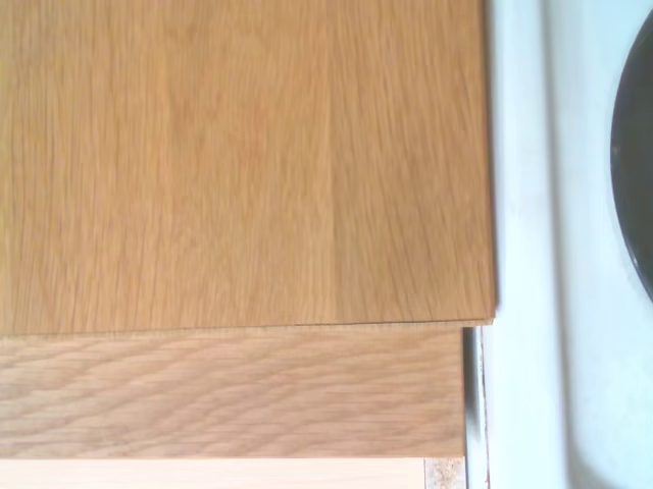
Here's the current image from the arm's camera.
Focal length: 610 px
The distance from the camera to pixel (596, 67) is 22.6 cm.
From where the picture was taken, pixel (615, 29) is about 22.6 cm away.
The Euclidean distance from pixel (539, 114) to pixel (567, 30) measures 3.3 cm.
